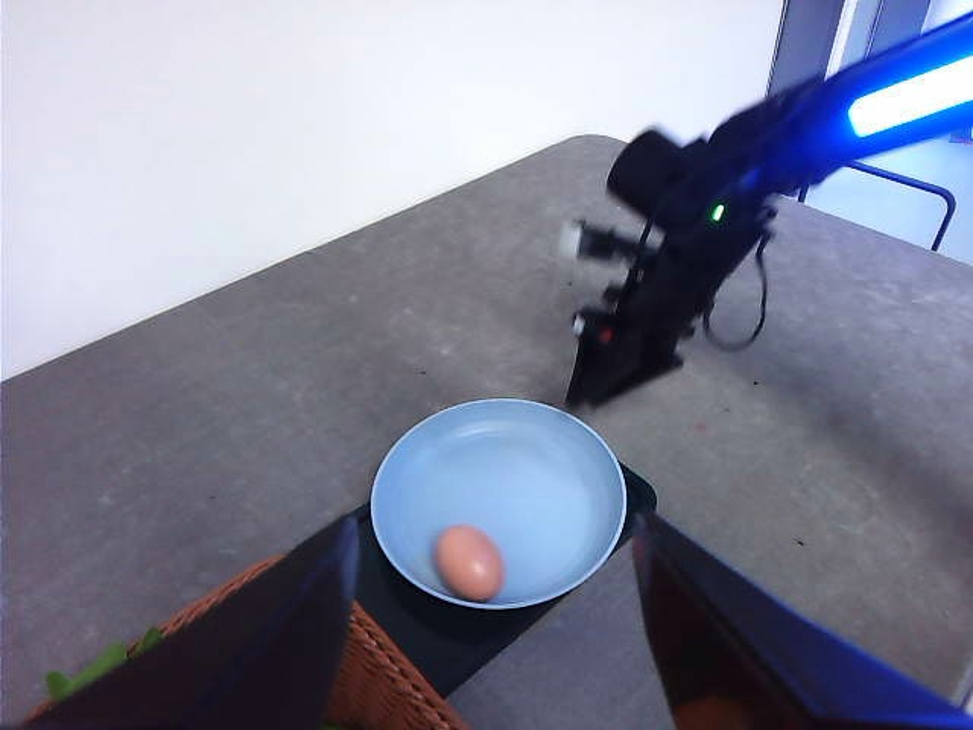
The egg at (467, 555): how wide?
4.6 centimeters.
The egg at (467, 555) — depth?
50.6 centimeters.
which one is more distant the basket at (380, 692) or the black tray at (444, 637)
The black tray.
